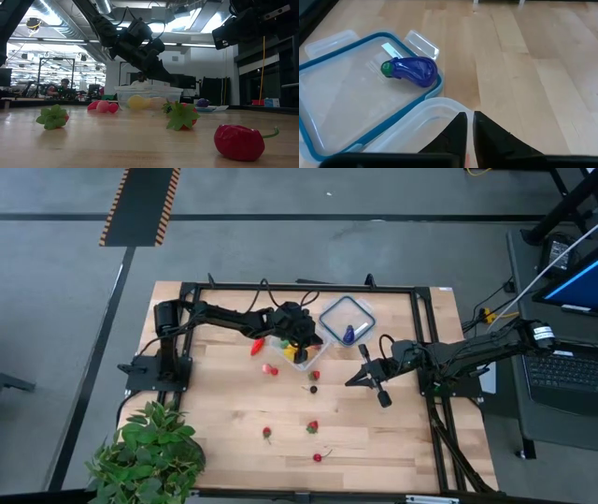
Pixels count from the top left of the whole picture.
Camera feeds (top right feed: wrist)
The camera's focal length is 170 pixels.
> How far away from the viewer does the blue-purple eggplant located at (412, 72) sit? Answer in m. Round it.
The camera is 0.21 m from the blue-purple eggplant located at (412, 72).
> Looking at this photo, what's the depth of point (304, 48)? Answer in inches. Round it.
It's about 11 in away.
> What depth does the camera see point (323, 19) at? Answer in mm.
Close to 340 mm.
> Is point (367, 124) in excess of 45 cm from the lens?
No.
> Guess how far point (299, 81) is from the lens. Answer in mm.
Looks like 237 mm.
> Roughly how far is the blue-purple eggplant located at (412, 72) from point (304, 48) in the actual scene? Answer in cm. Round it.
19 cm
